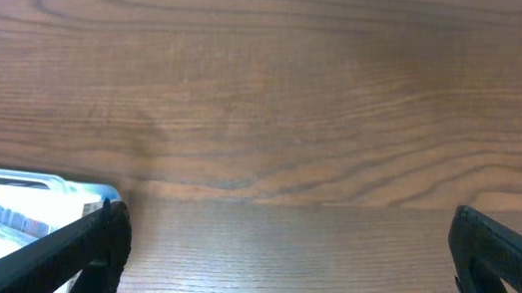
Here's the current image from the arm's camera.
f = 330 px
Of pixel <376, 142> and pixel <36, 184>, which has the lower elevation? pixel <376, 142>
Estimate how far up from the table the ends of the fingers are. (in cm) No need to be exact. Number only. 24
